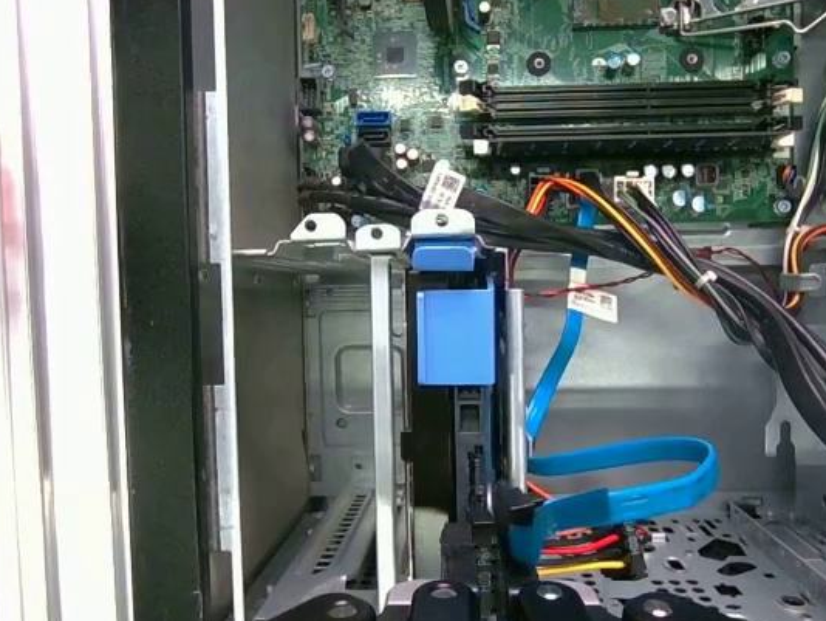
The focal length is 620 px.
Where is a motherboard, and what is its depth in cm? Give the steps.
Pixel: (517, 59)
Edge pixels: (300, 80), (795, 80)
Apparent size = 795 - 300 = 495 px
Actual size ≈ 24.1 cm
Distance from the camera = focal length · actual size / apparent size = 620 · 24.1 / 495 = 30.2 cm
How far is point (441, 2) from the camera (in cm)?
25.3
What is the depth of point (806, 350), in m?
0.226
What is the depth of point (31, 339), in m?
0.339
